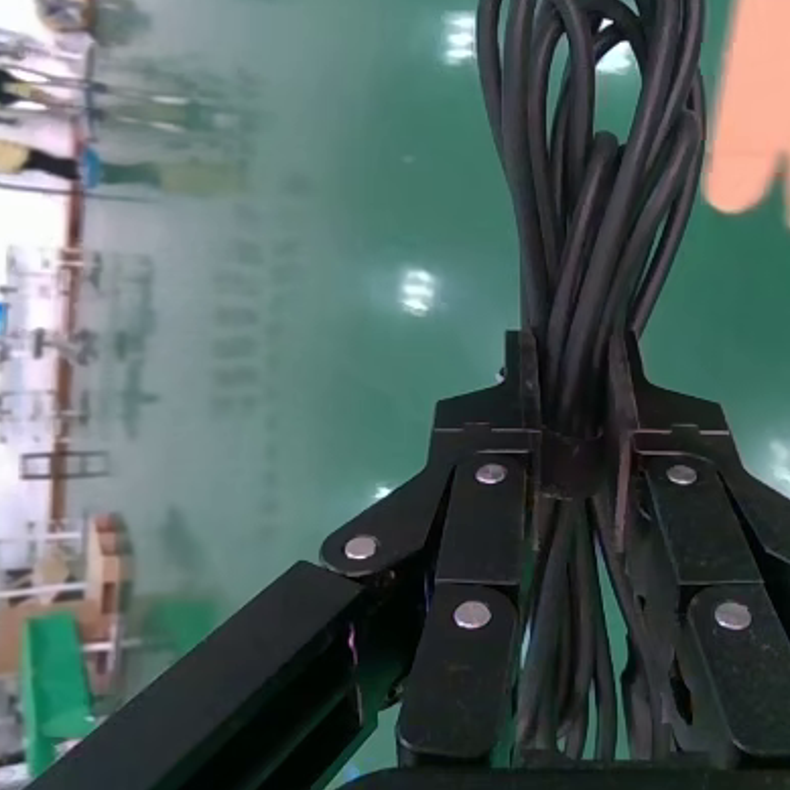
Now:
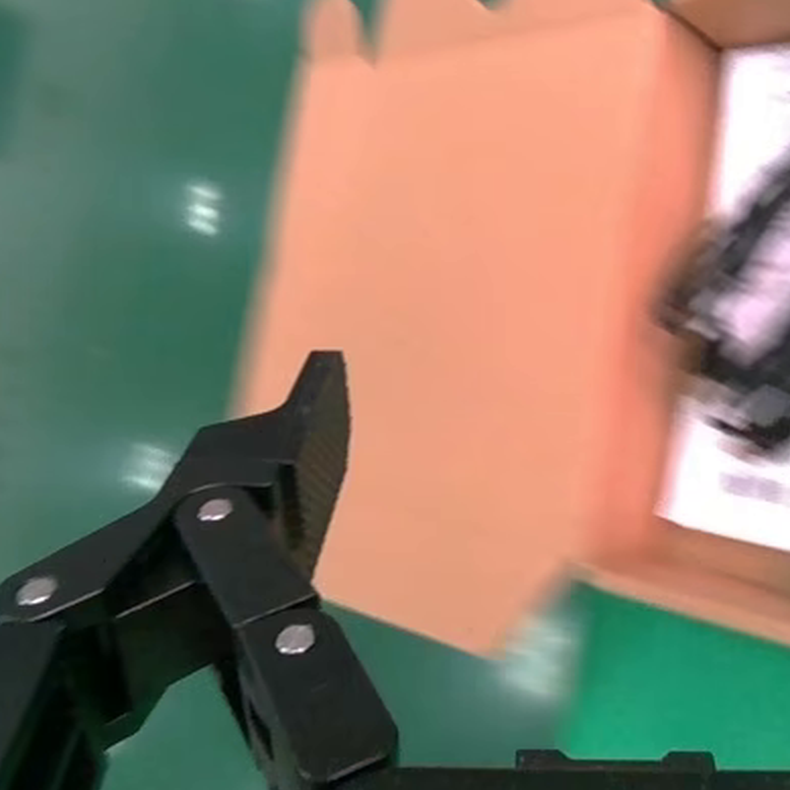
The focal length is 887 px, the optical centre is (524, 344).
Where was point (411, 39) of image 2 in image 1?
out of view
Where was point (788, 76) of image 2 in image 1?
out of view
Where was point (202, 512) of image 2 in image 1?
on the gripper
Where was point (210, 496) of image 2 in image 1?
on the gripper
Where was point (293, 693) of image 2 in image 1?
on the gripper
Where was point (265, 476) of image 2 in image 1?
on the gripper
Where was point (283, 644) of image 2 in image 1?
on the gripper
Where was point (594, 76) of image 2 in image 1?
out of view
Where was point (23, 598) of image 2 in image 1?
on the gripper
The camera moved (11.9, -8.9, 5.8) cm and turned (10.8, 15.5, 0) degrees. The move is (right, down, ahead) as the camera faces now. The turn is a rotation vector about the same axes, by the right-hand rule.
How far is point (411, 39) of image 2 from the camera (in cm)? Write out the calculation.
Same point in image 1: out of view, so can't triangulate
Estimated depth: about 44.5 cm
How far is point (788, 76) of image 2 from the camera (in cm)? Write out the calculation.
Same point in image 1: out of view, so can't triangulate
Estimated depth: about 35.7 cm
